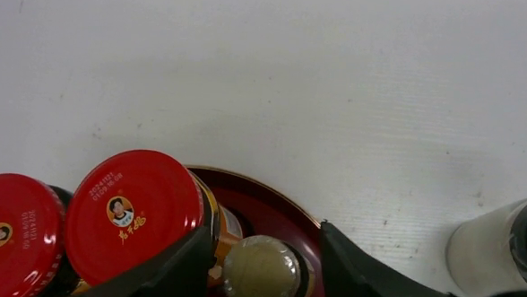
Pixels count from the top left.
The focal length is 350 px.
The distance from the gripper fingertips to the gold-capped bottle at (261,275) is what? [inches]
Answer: 1.0 inches.
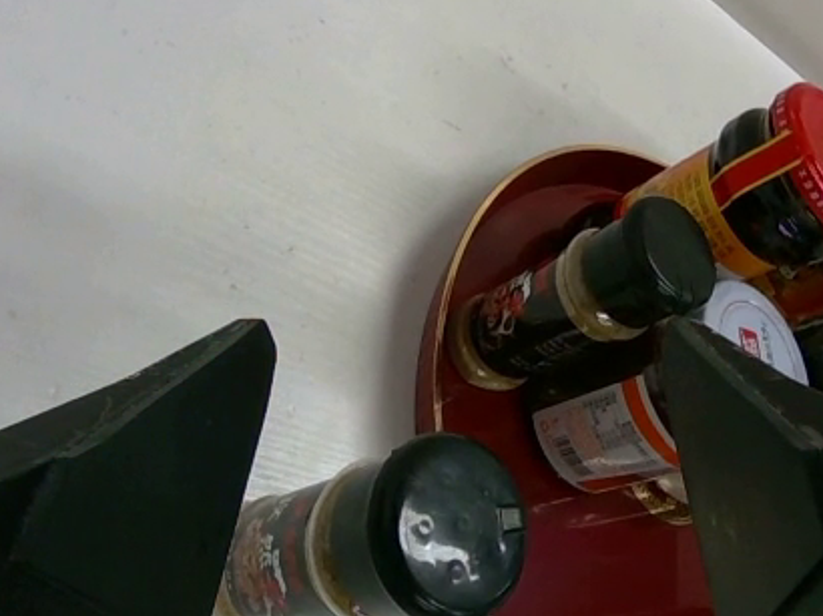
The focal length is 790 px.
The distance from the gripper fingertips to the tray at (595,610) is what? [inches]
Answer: 8.3 inches.
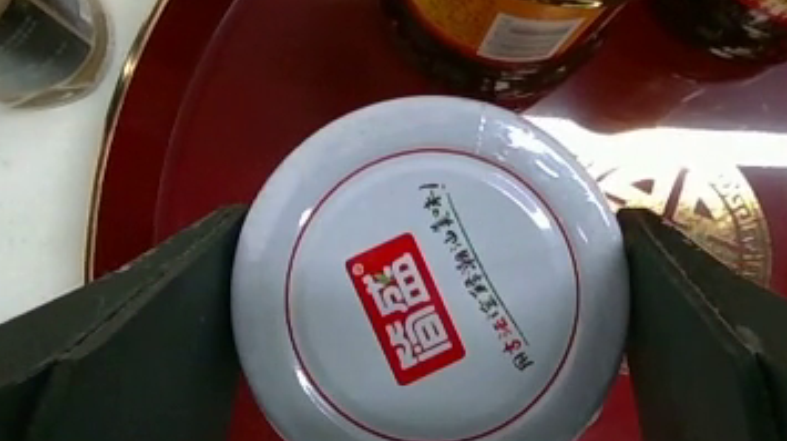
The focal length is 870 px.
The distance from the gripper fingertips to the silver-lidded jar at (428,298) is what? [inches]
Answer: 1.0 inches.
